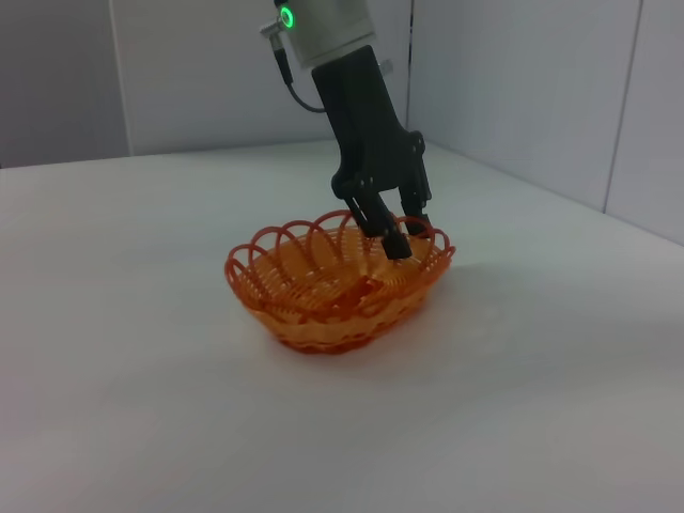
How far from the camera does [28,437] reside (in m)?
0.323

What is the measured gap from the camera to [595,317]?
17.55 inches

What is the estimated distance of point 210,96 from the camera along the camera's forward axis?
83.9 cm

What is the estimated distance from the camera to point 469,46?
30.99 inches

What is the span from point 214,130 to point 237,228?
1.011 feet

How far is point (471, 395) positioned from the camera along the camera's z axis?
36.0 cm

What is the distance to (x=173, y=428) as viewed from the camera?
331 mm

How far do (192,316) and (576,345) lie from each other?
251mm

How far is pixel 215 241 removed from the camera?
0.563m

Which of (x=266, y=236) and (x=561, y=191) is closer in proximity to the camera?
(x=266, y=236)

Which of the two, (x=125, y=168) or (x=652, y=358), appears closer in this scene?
(x=652, y=358)

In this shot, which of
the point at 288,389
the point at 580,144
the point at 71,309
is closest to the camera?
the point at 288,389

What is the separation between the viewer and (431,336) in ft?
1.376

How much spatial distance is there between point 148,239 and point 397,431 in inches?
12.74

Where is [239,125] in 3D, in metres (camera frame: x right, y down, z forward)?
(-0.146, -0.177, 0.866)

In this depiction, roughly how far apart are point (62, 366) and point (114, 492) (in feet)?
0.392

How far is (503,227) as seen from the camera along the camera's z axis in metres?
0.606

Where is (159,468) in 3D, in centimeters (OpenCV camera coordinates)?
(-8.8, 9.8, 30.4)

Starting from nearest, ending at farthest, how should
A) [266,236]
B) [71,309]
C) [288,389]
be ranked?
1. [288,389]
2. [71,309]
3. [266,236]

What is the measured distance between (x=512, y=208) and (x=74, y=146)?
76.4 centimetres

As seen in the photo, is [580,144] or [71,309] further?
[580,144]

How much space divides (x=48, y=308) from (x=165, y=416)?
160 millimetres

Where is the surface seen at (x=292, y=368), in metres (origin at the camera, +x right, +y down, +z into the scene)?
(-0.034, 0.065, 0.382)
